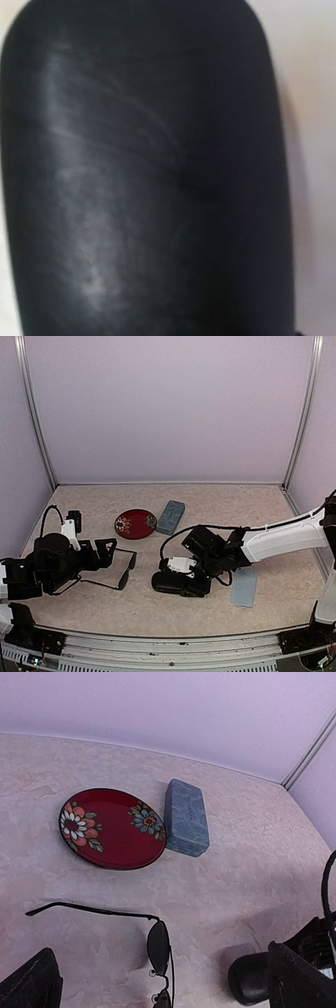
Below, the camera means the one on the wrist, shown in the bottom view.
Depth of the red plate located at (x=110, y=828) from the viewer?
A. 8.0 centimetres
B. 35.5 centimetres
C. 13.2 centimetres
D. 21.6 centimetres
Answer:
B
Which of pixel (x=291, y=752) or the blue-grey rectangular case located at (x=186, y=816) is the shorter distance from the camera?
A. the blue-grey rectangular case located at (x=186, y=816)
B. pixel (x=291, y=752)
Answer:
A
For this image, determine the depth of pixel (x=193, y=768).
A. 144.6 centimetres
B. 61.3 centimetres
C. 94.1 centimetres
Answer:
B
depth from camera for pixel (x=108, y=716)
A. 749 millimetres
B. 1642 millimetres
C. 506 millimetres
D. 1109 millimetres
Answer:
C
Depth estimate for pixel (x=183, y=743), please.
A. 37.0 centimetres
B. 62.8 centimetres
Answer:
B
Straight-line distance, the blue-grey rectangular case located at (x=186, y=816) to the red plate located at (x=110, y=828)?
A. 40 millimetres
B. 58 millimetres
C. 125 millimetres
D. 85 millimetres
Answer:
C
